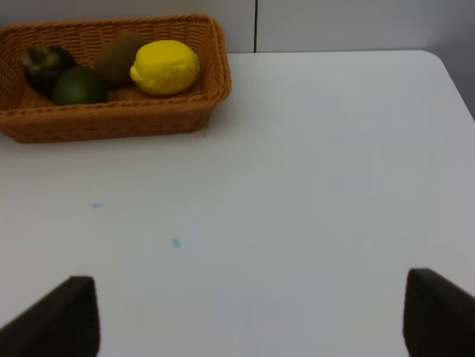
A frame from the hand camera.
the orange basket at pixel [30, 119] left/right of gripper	left
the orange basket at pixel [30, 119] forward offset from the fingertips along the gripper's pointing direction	14.1 inches
